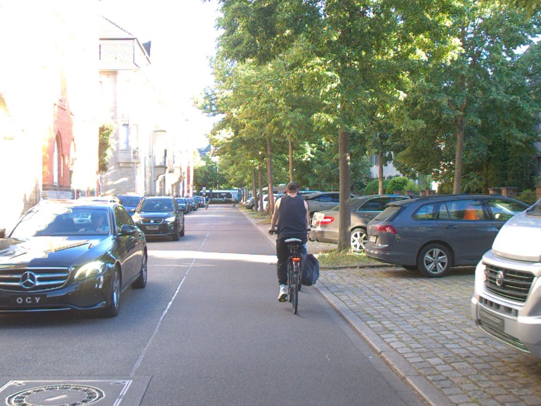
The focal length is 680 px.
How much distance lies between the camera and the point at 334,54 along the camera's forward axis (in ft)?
46.9

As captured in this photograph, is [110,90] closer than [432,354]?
No

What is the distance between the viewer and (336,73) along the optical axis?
15.3 meters

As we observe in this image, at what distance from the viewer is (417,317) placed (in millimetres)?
8564

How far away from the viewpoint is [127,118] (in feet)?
190

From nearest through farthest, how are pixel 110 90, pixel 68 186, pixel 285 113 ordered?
pixel 285 113 → pixel 68 186 → pixel 110 90

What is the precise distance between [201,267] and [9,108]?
1195 centimetres

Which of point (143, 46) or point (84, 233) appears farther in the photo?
point (143, 46)

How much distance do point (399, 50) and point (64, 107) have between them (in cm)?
1934

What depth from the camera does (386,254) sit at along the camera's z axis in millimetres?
12870

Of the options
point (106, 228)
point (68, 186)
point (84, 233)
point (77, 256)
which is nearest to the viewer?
point (77, 256)

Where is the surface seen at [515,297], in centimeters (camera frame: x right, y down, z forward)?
(200, 73, 568)

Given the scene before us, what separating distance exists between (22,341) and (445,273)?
797 centimetres

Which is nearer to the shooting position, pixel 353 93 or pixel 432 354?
pixel 432 354

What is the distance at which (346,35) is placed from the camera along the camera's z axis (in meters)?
15.4

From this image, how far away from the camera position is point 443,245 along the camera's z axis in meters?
12.8

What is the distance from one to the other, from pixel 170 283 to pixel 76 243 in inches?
141

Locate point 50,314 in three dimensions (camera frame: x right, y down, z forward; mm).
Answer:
(-2908, 1399, 8963)

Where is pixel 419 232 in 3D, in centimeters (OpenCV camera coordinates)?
(275, 52, 1277)

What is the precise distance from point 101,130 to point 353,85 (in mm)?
36233

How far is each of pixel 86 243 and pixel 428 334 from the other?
4530mm

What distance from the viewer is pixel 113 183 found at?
58.3m

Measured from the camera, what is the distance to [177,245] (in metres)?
22.1
